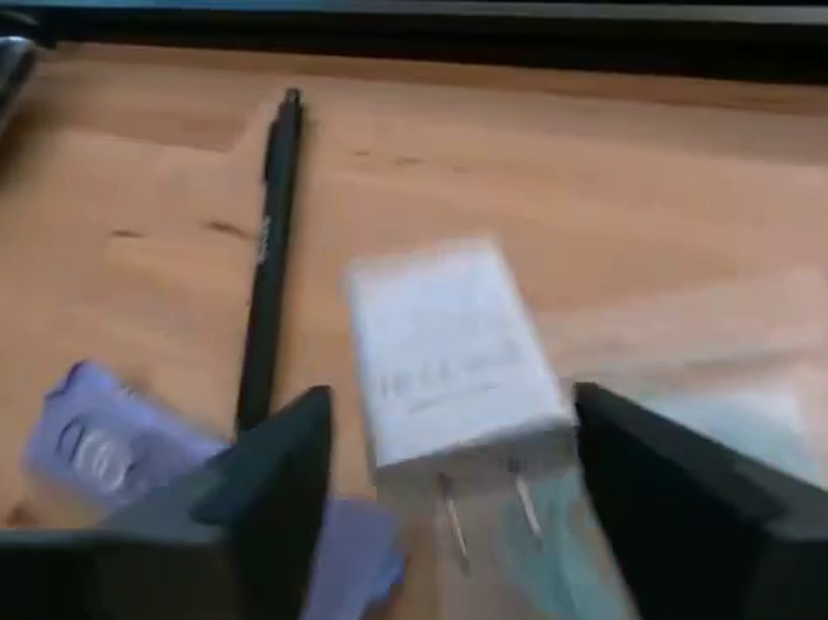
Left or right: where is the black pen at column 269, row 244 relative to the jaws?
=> The side of the gripper that the black pen at column 269, row 244 is on is the left.
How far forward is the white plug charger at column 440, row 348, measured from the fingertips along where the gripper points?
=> The fingertips would come level with the white plug charger at column 440, row 348 after a forward move of 0.6 centimetres.
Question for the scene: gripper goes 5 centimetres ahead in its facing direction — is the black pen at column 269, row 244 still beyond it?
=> Yes
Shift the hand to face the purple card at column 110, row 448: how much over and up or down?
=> Relative to where the gripper currently aims, the purple card at column 110, row 448 lies 10.2 centimetres to the left and 4.5 centimetres down.
